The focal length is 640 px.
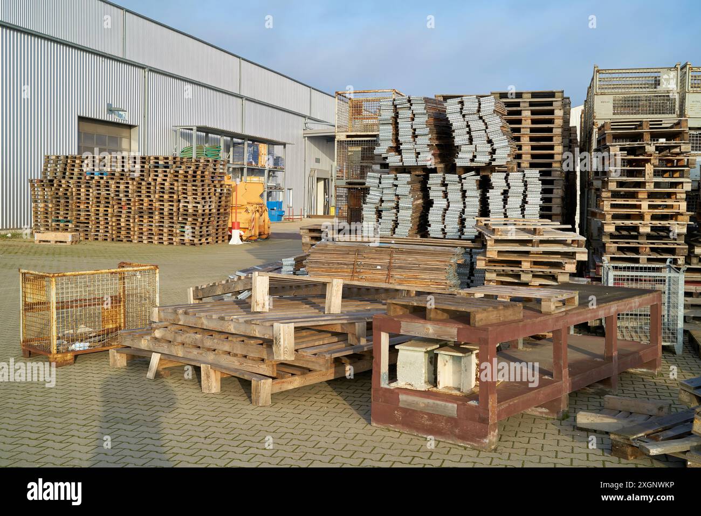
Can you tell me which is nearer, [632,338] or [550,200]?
[632,338]

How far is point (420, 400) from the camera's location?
5133mm

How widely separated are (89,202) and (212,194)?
4.58 metres

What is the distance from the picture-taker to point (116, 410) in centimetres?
585

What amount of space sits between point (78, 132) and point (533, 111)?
20.0 m

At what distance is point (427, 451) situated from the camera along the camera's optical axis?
487 cm

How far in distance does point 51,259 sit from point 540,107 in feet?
44.3

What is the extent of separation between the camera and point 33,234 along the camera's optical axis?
2328 centimetres

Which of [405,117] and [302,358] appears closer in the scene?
[302,358]

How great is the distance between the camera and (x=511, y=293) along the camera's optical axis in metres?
6.36

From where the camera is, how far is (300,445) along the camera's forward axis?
495 centimetres

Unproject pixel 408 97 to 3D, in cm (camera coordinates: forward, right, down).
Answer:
(1216, 110, -304)

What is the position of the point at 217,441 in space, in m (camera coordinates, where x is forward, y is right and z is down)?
(5.02, -1.04, 1.43)

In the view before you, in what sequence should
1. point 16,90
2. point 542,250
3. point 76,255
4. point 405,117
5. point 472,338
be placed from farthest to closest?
point 16,90 > point 76,255 > point 405,117 > point 542,250 > point 472,338

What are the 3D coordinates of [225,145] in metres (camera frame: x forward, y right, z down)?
(36.22, -7.03, -6.32)

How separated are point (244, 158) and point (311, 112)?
1196cm

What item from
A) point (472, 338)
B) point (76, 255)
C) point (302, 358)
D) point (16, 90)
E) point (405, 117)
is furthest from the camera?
point (16, 90)

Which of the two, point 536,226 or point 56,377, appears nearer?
point 56,377

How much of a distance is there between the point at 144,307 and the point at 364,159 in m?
10.5

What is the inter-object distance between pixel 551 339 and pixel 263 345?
3885 millimetres

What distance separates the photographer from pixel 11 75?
76.6 feet

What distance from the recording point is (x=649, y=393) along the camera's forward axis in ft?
21.4
